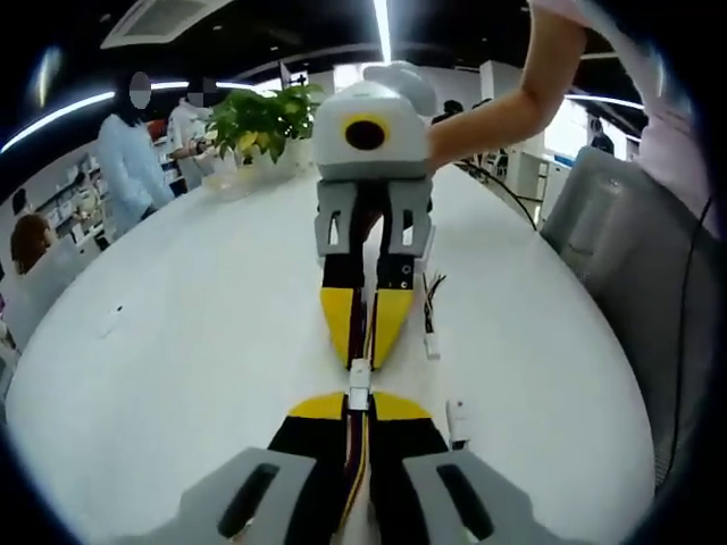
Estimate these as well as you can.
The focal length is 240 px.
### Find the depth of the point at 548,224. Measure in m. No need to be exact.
0.28 m

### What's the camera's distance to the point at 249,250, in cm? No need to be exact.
29 cm

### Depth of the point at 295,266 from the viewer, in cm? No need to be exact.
25 cm

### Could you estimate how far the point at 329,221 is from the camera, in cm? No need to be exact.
16 cm

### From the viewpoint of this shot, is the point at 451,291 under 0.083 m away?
no

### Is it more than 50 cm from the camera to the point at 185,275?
no

